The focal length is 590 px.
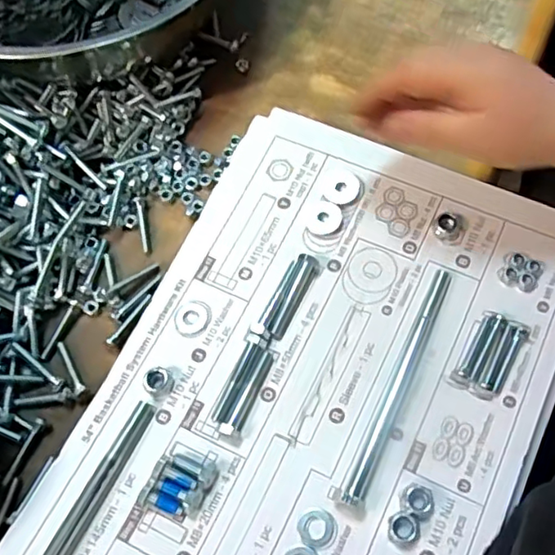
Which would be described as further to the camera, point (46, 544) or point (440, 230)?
point (440, 230)

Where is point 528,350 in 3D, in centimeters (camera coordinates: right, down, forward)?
(14.7, 4.3, 33.9)

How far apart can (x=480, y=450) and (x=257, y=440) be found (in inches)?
4.93

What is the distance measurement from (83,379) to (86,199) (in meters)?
0.131

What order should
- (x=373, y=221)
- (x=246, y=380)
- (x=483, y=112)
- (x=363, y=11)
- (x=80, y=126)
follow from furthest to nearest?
(x=363, y=11) → (x=80, y=126) → (x=373, y=221) → (x=246, y=380) → (x=483, y=112)

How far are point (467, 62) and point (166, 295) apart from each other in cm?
22.1

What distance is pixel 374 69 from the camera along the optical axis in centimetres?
46.7

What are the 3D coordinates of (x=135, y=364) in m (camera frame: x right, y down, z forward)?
(-0.086, 0.053, 0.361)

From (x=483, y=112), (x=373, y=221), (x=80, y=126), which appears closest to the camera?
(x=483, y=112)

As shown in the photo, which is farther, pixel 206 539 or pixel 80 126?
pixel 80 126

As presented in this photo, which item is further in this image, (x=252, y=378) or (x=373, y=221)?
(x=373, y=221)

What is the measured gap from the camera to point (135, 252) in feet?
1.373

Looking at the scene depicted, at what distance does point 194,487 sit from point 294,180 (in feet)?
0.677

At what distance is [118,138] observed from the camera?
444 millimetres

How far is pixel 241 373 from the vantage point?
34.5cm

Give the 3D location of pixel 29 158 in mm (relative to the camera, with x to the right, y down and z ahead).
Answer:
(-168, -81, 414)

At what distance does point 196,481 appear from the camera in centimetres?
32.1

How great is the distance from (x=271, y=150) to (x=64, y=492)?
252 millimetres

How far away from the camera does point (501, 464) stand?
12.43 inches

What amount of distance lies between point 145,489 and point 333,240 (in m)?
0.186

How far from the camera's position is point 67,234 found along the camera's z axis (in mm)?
416

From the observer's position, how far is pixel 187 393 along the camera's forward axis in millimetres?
350

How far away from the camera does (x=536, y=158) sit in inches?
12.20
